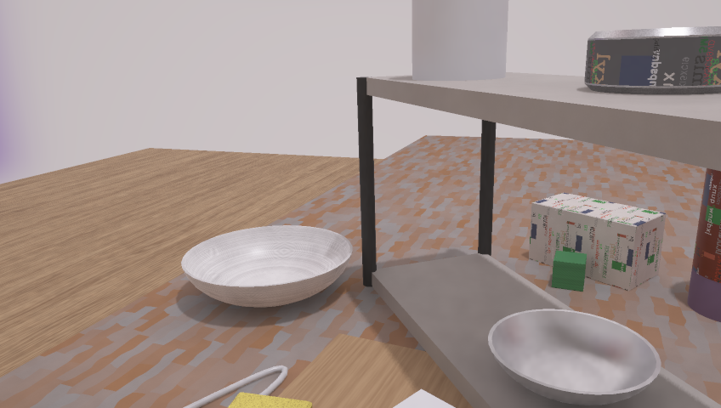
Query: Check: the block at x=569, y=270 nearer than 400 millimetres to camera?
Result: No
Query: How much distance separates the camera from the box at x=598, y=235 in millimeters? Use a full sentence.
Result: The distance between the camera and the box at x=598, y=235 comes out to 622 millimetres.
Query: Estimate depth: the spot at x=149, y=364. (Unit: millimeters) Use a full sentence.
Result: From where the picture was taken, the spot at x=149, y=364 is about 494 millimetres away.
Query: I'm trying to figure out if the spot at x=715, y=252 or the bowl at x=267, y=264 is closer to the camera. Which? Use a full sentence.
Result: Between the bowl at x=267, y=264 and the spot at x=715, y=252, the nearer to the camera turns out to be the spot at x=715, y=252.
